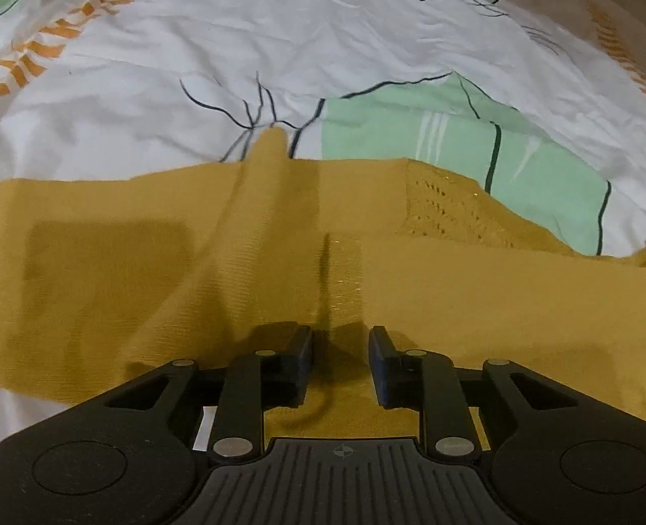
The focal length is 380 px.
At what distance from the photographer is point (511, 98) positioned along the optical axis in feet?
0.925

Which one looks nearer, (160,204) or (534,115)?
(160,204)

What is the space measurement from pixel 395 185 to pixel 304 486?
0.585 ft

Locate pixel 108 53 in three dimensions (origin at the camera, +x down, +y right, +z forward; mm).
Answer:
(-165, -175, 231)

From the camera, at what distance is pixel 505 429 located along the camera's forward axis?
7.1 cm

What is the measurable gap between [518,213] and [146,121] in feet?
0.790

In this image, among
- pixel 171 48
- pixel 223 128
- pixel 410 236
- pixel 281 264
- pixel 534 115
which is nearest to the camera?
pixel 281 264

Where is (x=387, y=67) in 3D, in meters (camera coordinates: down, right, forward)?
(-0.159, 0.051, 0.274)

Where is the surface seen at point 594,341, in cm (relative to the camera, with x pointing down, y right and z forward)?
(4.5, 14.8, 16.3)

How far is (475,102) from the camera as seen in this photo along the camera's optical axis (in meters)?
0.273

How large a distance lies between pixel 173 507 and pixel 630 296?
254 mm

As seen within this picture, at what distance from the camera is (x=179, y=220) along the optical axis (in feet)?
0.544

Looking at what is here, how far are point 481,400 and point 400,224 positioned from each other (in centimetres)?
11.6

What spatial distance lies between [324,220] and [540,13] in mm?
616

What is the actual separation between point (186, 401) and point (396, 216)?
5.73 inches

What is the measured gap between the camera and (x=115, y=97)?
20.8cm

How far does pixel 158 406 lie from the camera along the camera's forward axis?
73 millimetres

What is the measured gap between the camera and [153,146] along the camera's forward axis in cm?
19.0

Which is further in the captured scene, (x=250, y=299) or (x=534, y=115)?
(x=534, y=115)

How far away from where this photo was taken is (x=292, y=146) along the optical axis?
212 millimetres

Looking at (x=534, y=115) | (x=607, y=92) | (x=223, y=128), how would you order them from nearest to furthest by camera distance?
1. (x=223, y=128)
2. (x=534, y=115)
3. (x=607, y=92)

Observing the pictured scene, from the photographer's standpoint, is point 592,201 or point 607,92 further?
point 607,92

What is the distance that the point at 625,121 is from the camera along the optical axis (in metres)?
0.314
